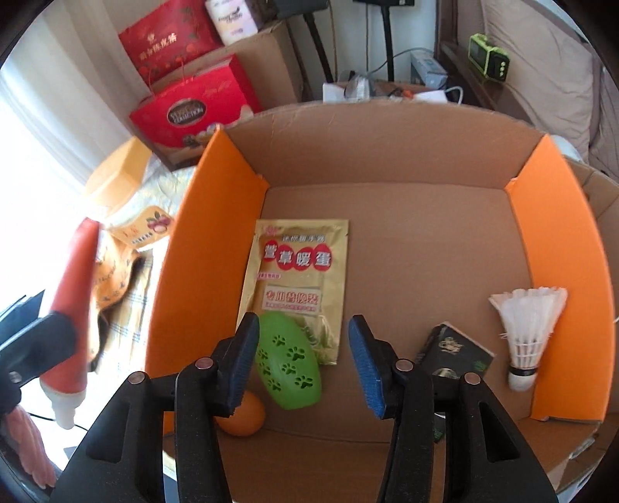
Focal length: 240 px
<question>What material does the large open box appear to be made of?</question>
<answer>Cardboard</answer>
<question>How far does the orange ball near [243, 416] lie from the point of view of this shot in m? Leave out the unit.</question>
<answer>0.134</answer>
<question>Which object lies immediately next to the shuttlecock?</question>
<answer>A small dark carton</answer>
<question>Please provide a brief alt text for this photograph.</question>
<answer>A black two-jawed gripper is positioned over an open box holding several small objects.</answer>
